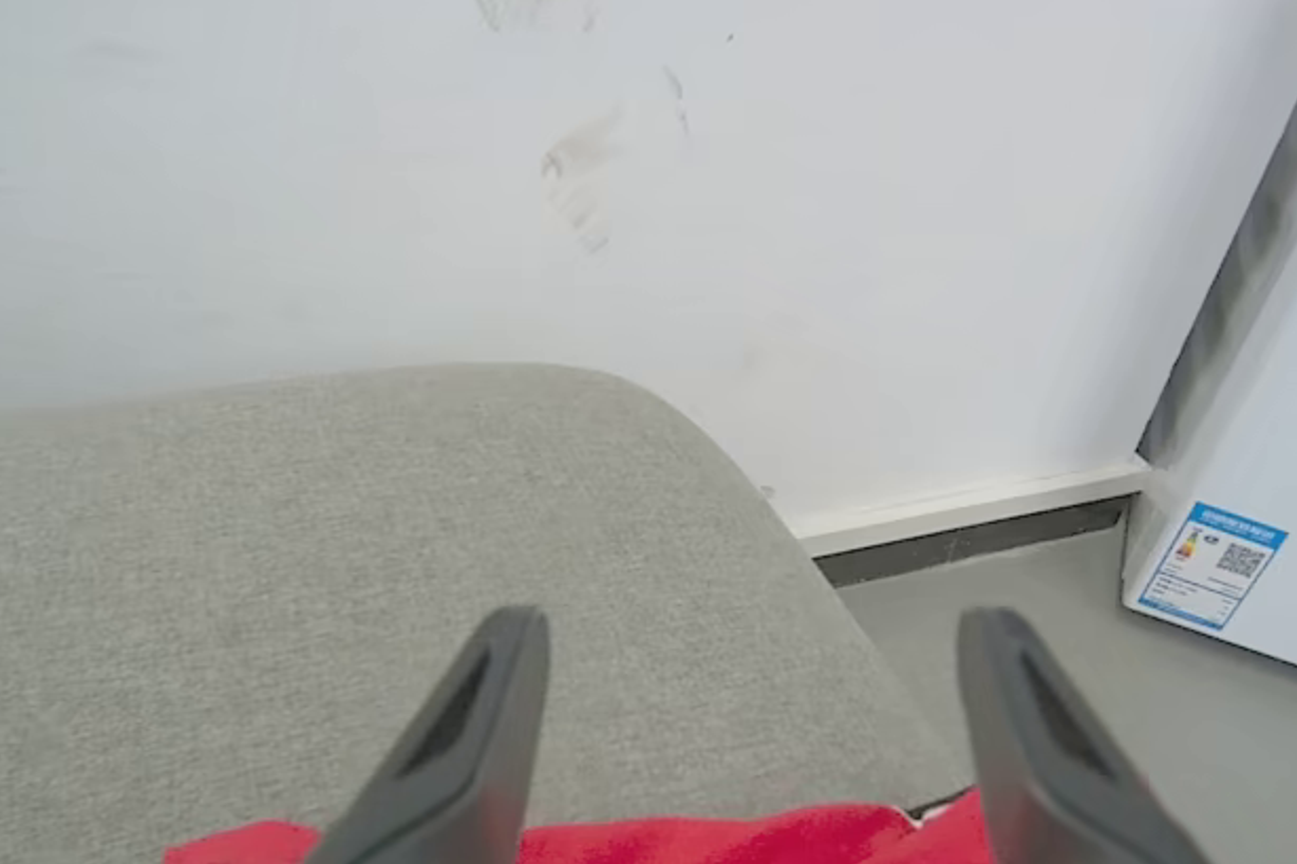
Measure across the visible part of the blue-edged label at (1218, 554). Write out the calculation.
Real size ≈ 9.6 cm
Edge pixels: (1178, 620), (1243, 516)
Size in pixels = sqrt((1243 - 1178)^2 + (620 - 516)^2) = 123 px
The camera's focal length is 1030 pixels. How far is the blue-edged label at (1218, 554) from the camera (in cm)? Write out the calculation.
Distance = focal length * real size / size in pixels = 1030 * 9.6 / 123 = 80.4 cm
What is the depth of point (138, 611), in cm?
27.2
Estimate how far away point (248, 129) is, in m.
0.46
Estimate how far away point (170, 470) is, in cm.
32.5
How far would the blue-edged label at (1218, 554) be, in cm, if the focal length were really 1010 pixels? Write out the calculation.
Distance = focal length * real size / size in pixels = 1010 * 9.6 / 123 = 78.8 cm
